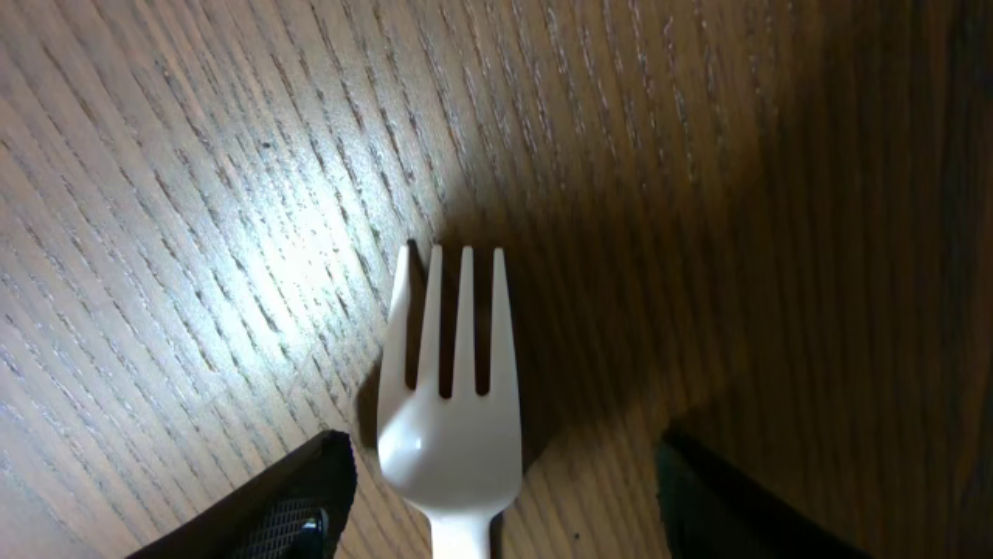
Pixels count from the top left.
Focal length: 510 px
distance left right from fingers to the fork? Use a full sentence. Answer: Taken left-right from the claw, the fork is located 8mm left.
depth from camera for the fork
Use a full sentence. Answer: In camera coordinates, the fork has a depth of 85mm.
